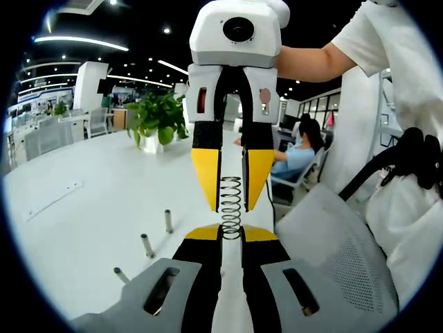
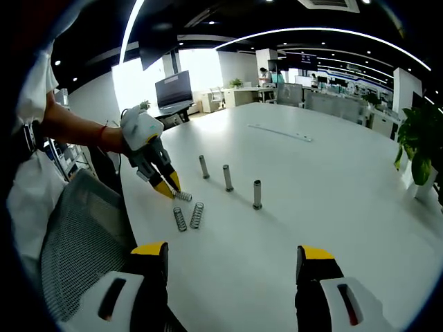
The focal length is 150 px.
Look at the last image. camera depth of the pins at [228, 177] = 28.8 cm.
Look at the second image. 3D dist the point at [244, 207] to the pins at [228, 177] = 6.7 cm.
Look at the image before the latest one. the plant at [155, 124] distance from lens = 55.3 cm.
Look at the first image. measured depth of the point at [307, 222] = 25.4 cm.
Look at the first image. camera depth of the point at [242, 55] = 9.5 cm.
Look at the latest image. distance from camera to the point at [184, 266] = 18.2 cm.
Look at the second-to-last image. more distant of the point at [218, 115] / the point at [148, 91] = The point at [148, 91].
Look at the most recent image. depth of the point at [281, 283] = 14.5 cm.
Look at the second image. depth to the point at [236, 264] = 18.0 cm.
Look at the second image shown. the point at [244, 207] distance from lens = 26.4 cm.
